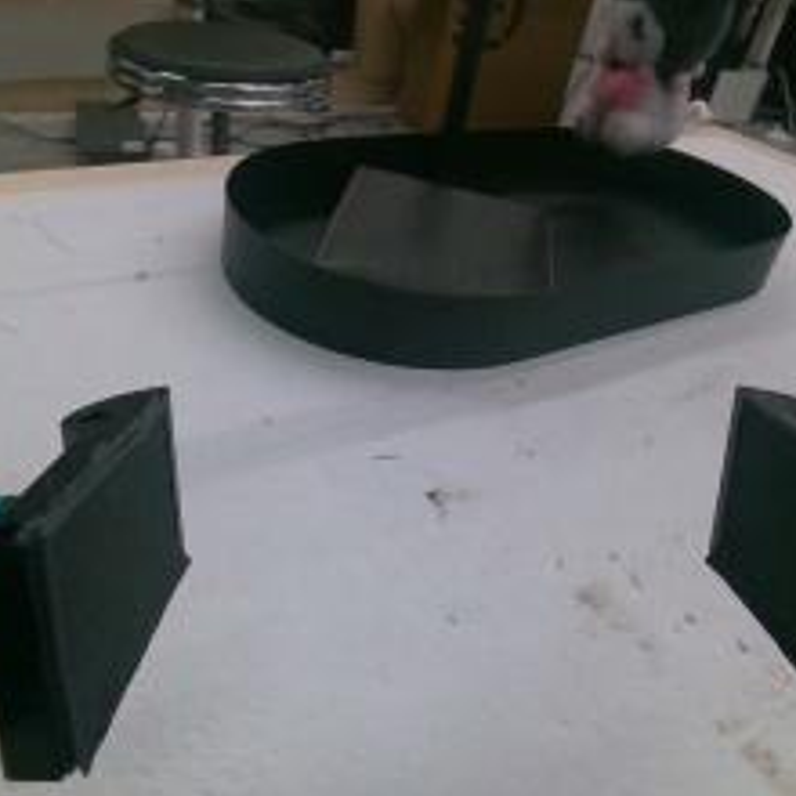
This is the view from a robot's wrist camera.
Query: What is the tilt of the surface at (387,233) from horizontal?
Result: 10 degrees.
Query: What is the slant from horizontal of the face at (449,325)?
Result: 89 degrees.
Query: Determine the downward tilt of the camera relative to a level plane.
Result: 33 degrees.
